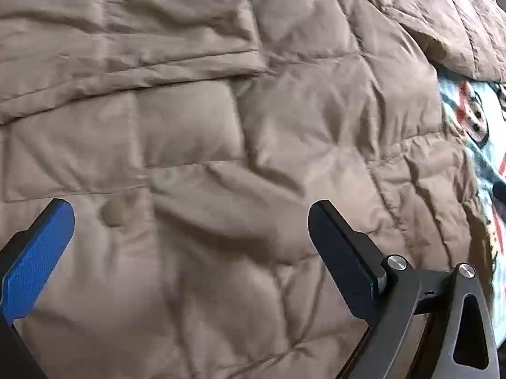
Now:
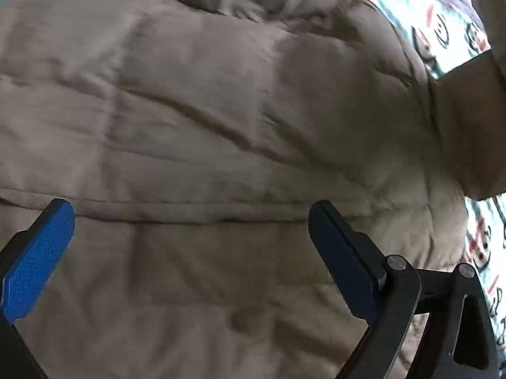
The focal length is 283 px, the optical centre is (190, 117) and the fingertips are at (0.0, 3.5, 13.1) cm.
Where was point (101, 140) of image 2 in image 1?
out of view
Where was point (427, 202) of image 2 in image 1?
[357, 50]
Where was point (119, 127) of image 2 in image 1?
out of view
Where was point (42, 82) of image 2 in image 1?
out of view
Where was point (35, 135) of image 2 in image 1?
out of view
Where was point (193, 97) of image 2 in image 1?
[39, 2]
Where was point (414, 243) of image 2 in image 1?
[348, 96]
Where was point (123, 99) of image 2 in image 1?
out of view
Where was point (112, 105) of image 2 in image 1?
out of view
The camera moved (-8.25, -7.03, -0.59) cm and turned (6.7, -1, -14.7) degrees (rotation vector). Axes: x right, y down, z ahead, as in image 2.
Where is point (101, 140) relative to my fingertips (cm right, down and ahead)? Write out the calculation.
Same point in image 1: out of view, so can't triangulate
Depth: about 16.5 cm
Right of the camera: about -5.4 cm
Down from the camera: about 1.4 cm
Offset = (right, down, depth) - fingertips = (-5.4, 1.4, 16.5) - (0.0, 3.5, 13.1) = (-5.4, -2.1, 3.4) cm
If I closed now, would that point be between the fingertips? no
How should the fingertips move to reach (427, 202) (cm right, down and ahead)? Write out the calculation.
Same point in image 1: (357, 50)
Lens distortion: too large to triangulate
Depth: about 18.1 cm
Right of the camera: about 21.5 cm
Down from the camera: about 7.7 cm
Offset = (right, down, depth) - fingertips = (21.5, 7.7, 18.1) - (0.0, 3.5, 13.1) = (21.5, 4.2, 5.0) cm
If I closed now, would that point be between the fingertips? no
